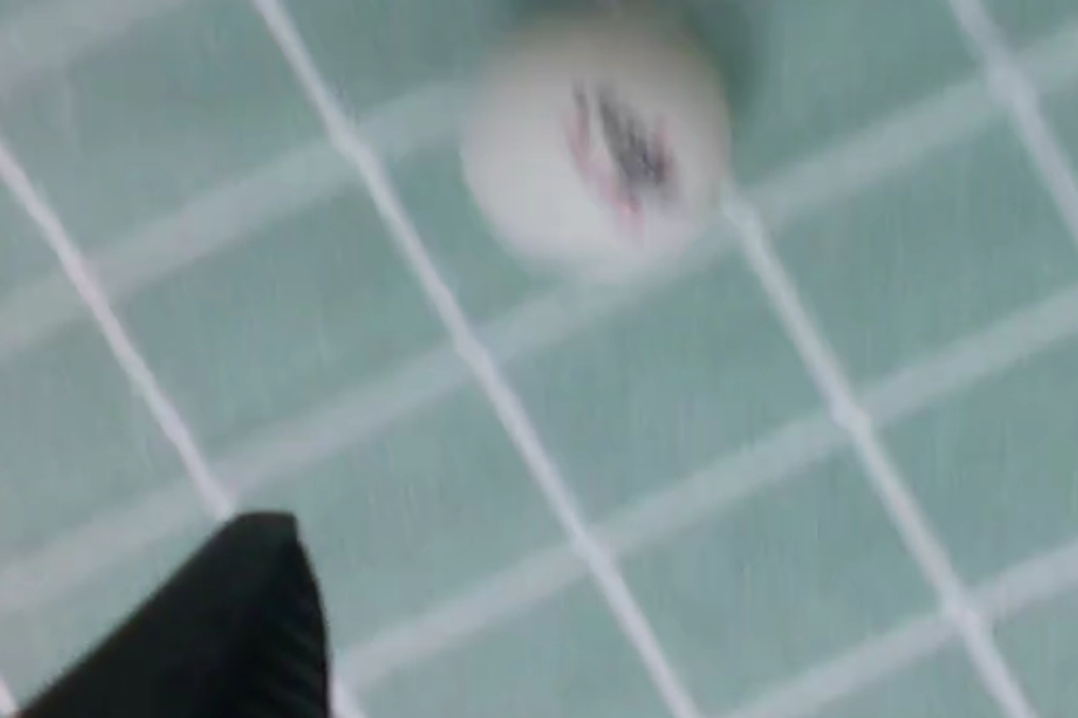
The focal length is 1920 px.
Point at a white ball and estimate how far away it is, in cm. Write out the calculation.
Location: (600, 110)
Edge pixels: (596, 9), (596, 276)
Span in the image = 276 - 9 = 267 px
Real span ~ 4.4 cm
Distance from the camera = focal length * real span / span in the image = 1920 * 4.4 / 267 = 31.6 cm
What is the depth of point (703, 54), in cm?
30.4
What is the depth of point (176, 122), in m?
0.315
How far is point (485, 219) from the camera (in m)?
0.315
